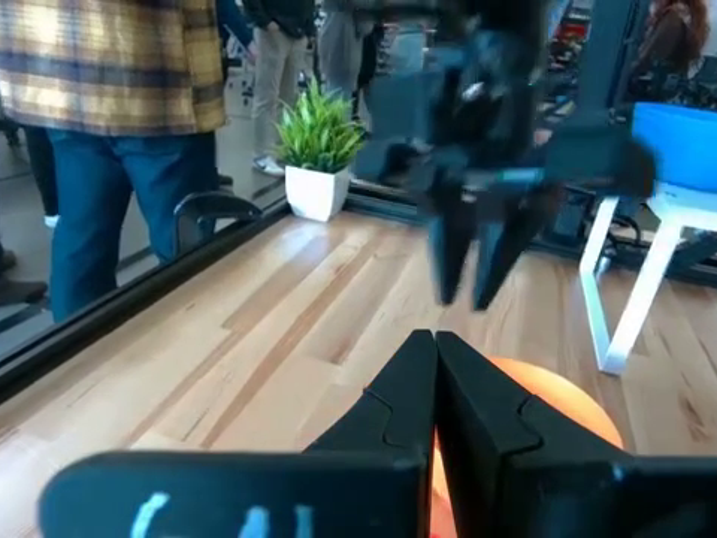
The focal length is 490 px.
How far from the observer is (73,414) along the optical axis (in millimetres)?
325

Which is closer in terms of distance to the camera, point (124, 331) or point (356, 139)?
point (124, 331)

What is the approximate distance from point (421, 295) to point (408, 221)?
0.207m

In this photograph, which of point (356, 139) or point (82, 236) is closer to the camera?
point (356, 139)

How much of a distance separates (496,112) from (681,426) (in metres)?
0.284

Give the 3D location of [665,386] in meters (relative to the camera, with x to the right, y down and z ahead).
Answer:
(0.265, 0.101, 0.393)

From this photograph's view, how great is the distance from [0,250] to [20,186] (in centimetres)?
125.4

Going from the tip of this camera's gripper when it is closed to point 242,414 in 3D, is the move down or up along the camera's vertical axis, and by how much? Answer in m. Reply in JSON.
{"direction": "down", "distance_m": 0.079}

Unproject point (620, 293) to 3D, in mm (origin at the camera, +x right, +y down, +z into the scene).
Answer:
(309, 29, 544)

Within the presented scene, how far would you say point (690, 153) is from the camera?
0.369m

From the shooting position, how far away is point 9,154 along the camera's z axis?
123.46 inches

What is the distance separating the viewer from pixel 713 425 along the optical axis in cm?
35.5

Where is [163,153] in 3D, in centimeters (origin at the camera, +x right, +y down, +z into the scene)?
(-39.8, -23.8, 102.9)

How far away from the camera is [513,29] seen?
0.265 m

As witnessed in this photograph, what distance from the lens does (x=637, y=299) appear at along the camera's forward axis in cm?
36.7

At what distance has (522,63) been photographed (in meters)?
0.268

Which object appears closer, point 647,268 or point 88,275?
point 647,268

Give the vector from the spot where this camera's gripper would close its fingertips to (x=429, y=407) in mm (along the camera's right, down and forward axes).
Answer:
(-9, 0, -39)

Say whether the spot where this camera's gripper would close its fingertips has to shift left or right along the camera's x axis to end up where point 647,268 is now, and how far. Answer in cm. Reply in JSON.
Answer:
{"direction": "right", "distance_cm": 20.5}

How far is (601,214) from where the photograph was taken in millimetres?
565

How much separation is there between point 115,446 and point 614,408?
0.354 m

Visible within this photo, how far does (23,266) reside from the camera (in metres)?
2.108

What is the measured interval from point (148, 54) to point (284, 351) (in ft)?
2.508

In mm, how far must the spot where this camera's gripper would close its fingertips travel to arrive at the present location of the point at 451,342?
12

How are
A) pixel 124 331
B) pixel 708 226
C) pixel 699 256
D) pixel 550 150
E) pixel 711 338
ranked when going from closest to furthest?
pixel 550 150 < pixel 708 226 < pixel 124 331 < pixel 711 338 < pixel 699 256

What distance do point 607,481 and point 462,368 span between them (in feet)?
0.151

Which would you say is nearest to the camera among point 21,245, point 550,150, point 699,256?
point 550,150
